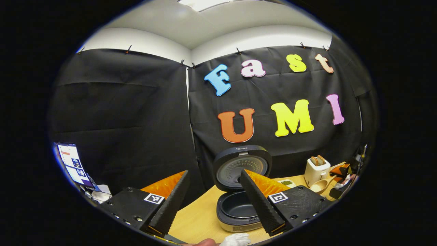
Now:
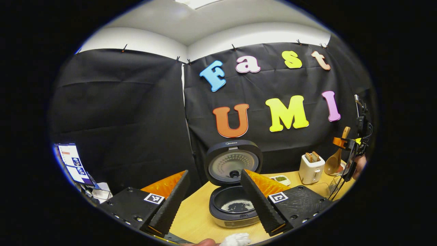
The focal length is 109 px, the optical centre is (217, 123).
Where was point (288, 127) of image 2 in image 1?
[293, 131]
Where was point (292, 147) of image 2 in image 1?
[297, 152]
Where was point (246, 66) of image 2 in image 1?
[251, 70]
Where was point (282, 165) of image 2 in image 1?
[288, 169]
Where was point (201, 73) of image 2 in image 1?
[206, 77]
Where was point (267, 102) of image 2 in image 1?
[272, 107]
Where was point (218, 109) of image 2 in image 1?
[223, 113]
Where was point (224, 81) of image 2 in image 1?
[229, 85]
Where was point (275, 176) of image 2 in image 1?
[281, 180]
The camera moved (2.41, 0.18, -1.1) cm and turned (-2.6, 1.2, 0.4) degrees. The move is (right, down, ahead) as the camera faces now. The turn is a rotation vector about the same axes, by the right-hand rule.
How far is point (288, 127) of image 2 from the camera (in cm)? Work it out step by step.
Same point in image 1: (293, 131)
Lens distortion: too large to triangulate
Estimated depth ≈ 68.7 cm
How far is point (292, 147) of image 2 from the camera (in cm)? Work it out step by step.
Same point in image 1: (297, 152)
Lens distortion: too large to triangulate
Estimated depth ≈ 65.6 cm
